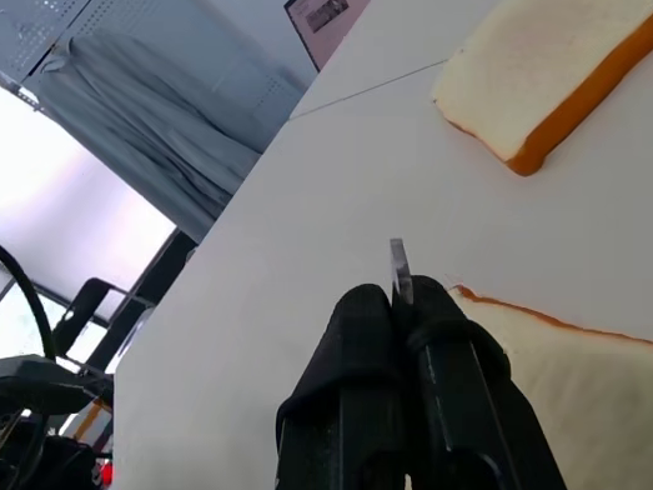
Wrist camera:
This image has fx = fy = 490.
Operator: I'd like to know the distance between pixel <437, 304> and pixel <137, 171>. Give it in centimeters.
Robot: ~142 cm
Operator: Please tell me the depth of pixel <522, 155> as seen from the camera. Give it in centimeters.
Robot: ~20 cm
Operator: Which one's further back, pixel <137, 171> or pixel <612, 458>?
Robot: pixel <137, 171>
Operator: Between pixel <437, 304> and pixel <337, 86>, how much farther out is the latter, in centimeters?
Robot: ~48 cm
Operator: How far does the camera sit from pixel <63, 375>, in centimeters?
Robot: ~18 cm
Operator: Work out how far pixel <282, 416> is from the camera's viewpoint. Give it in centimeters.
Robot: ~7 cm
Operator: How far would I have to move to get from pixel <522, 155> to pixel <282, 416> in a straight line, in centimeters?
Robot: ~17 cm
